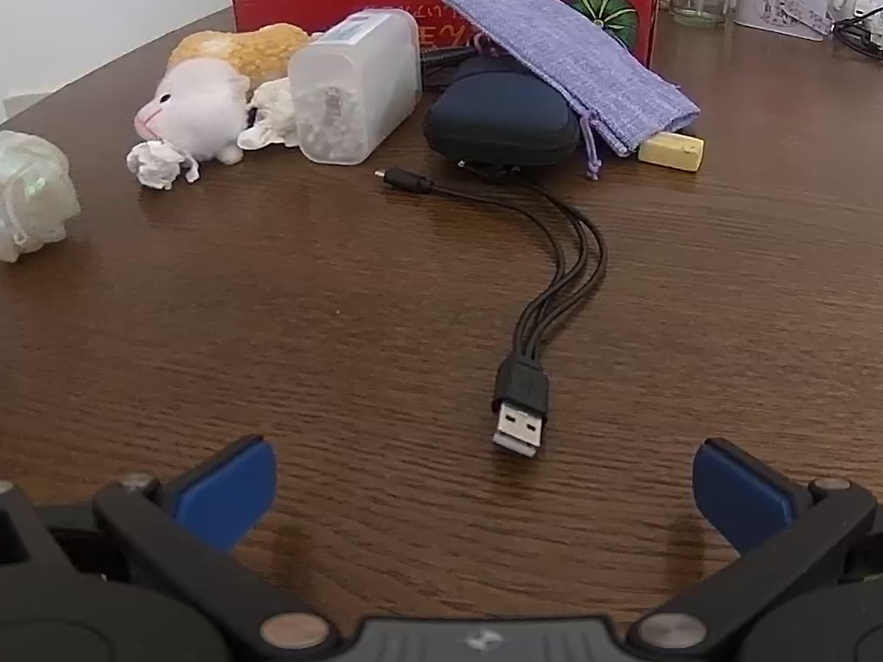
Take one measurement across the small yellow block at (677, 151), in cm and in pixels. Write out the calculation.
Actual size ≈ 3.3 cm
Edge pixels: (640, 144), (702, 157)
Size in the image = √((702 - 640)² + (157 - 144)²) = 63 px
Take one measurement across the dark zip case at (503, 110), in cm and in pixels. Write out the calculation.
Actual size ≈ 6.8 cm
Edge pixels: (432, 104), (576, 118)
Size in the image = √((576 - 432)² + (118 - 104)²) = 145 px
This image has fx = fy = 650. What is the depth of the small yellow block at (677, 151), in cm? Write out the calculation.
Depth = focal length · actual size / size in the image = 650 · 3.3 / 63 = 34.0 cm
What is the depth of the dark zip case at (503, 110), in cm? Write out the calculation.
Depth = focal length · actual size / size in the image = 650 · 6.8 / 145 = 30.5 cm
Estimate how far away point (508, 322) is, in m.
0.221
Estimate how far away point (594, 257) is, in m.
0.252
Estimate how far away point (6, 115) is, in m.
1.119
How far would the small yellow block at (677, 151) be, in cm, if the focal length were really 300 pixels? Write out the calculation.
Depth = focal length · actual size / size in the image = 300 · 3.3 / 63 = 15.7 cm
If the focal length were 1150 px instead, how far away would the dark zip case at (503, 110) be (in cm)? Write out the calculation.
Depth = focal length · actual size / size in the image = 1150 · 6.8 / 145 = 53.9 cm
